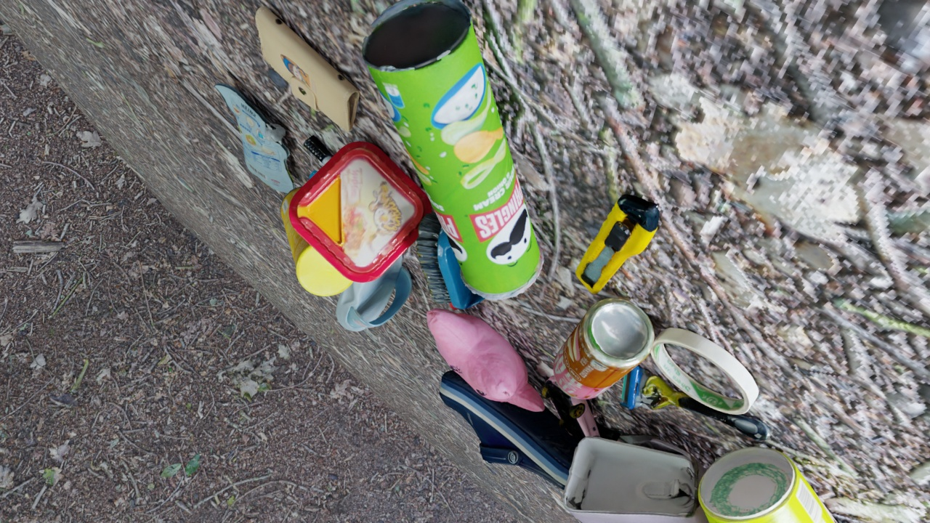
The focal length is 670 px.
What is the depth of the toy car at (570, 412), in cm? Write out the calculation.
Edge pixels: (550, 378), (588, 437)
Physical size across the line of sight: about 8.5 cm
Apparent size = sqrt((588 - 550)^2 + (437 - 378)^2) = 70 px
Depth = focal length * physical size / apparent size = 670 * 8.5 / 70 = 81.4 cm
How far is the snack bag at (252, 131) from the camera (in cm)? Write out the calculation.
Edge pixels: (216, 84), (289, 192)
Physical size across the line of sight: about 17.6 cm
Apparent size = sqrt((289 - 216)^2 + (192 - 84)^2) = 130 px
Depth = focal length * physical size / apparent size = 670 * 17.6 / 130 = 90.7 cm
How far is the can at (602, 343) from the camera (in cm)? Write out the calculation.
Edge pixels: (637, 306), (569, 396)
Physical size across the line of sight: about 9.9 cm
Apparent size = sqrt((637 - 569)^2 + (396 - 306)^2) = 113 px
Depth = focal length * physical size / apparent size = 670 * 9.9 / 113 = 58.7 cm
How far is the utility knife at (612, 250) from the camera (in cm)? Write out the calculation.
Edge pixels: (646, 200), (590, 292)
Physical size across the line of sight: about 7.7 cm
Apparent size = sqrt((646 - 590)^2 + (292 - 200)^2) = 108 px
Depth = focal length * physical size / apparent size = 670 * 7.7 / 108 = 47.8 cm
